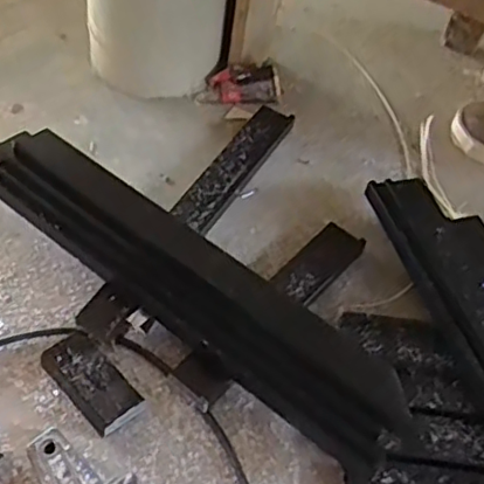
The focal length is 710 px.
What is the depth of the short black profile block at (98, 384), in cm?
64.2
